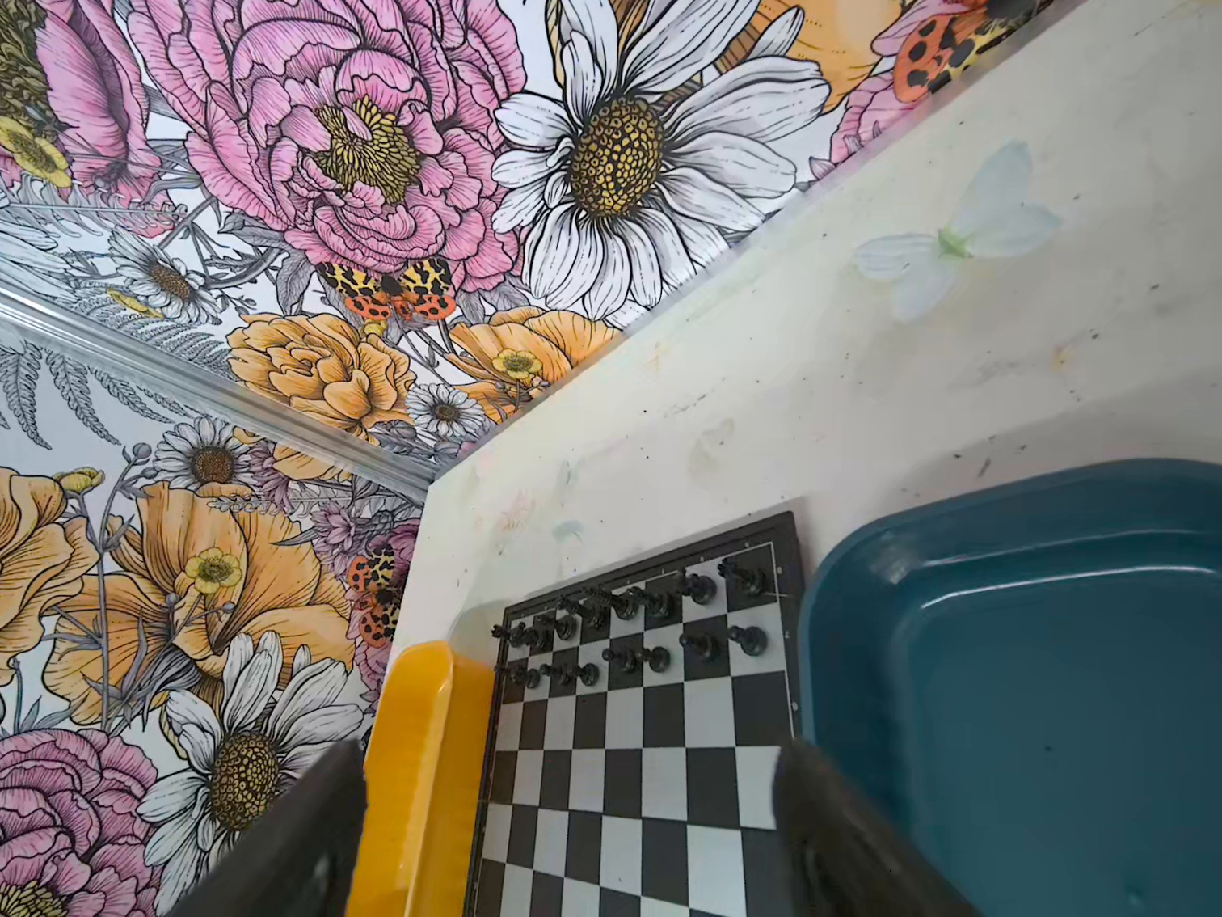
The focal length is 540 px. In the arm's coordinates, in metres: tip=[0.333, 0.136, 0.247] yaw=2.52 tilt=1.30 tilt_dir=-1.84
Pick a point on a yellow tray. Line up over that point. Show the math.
Yellow tray: at (457, 689)
Spot straight below the gripper: (1024, 845)
Gap right in the picture: about -0.373 m
Gap up in the picture: about 0.131 m
Picture right, in the arm's axes = (cos(yaw), sin(yaw)) = (cos(2.52), sin(2.52)) = (-0.813, 0.582)
Picture up, in the arm's axes = (-sin(yaw), cos(yaw)) = (-0.582, -0.813)
Move = gap right * picture right + gap up * picture up = -0.373 * (-0.813, 0.582) + 0.131 * (-0.582, -0.813) = (0.227, -0.324) m
Target = tip + move = (0.333, 0.136) + (0.227, -0.324) = (0.560, -0.188) m
Distance to move = sqrt(0.227^2 + (-0.324)^2) = 0.396 m
Lined up to begin with (within 0.02 m)? 0.396 >= 0.02, so no
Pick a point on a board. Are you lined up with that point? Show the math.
Board: at (623, 821)
Spot straight below the gripper: (1024, 845)
Gap right in the picture: about -0.208 m
Gap up in the picture: about 0.024 m
Picture right, in the arm's axes = (cos(yaw), sin(yaw)) = (cos(2.52), sin(2.52)) = (-0.813, 0.582)
Picture up, in the arm's axes = (-sin(yaw), cos(yaw)) = (-0.582, -0.813)
Move = gap right * picture right + gap up * picture up = -0.208 * (-0.813, 0.582) + 0.024 * (-0.582, -0.813) = (0.155, -0.141) m
Target = tip + move = (0.333, 0.136) + (0.155, -0.141) = (0.488, -0.005) m
Distance to move = sqrt(0.155^2 + (-0.141)^2) = 0.210 m
Lined up (within 0.02 m)? 0.210 >= 0.02, so no
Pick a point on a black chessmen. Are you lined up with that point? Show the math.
Black chessmen: at (747, 635)
Spot straight below the gripper: (1024, 845)
Gap right in the picture: about -0.086 m
Gap up in the picture: about 0.097 m
Picture right, in the arm's axes = (cos(yaw), sin(yaw)) = (cos(2.52), sin(2.52)) = (-0.813, 0.582)
Picture up, in the arm's axes = (-sin(yaw), cos(yaw)) = (-0.582, -0.813)
Move = gap right * picture right + gap up * picture up = -0.086 * (-0.813, 0.582) + 0.097 * (-0.582, -0.813) = (0.013, -0.129) m
Target = tip + move = (0.333, 0.136) + (0.013, -0.129) = (0.346, 0.007) m
Distance to move = sqrt(0.013^2 + (-0.129)^2) = 0.130 m
Lined up (within 0.02 m)? 0.130 >= 0.02, so no
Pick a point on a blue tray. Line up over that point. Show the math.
Blue tray: at (1081, 692)
Spot straight below the gripper: (1024, 845)
Gap right in the picture: about 0.040 m
Gap up in the picture: about 0.046 m
Picture right, in the arm's axes = (cos(yaw), sin(yaw)) = (cos(2.52), sin(2.52)) = (-0.813, 0.582)
Picture up, in the arm's axes = (-sin(yaw), cos(yaw)) = (-0.582, -0.813)
Move = gap right * picture right + gap up * picture up = 0.040 * (-0.813, 0.582) + 0.046 * (-0.582, -0.813) = (-0.059, -0.014) m
Target = tip + move = (0.333, 0.136) + (-0.059, -0.014) = (0.274, 0.122) m
Distance to move = sqrt((-0.059)^2 + (-0.014)^2) = 0.061 m
Lined up to begin with (within 0.02 m)? 0.061 >= 0.02, so no
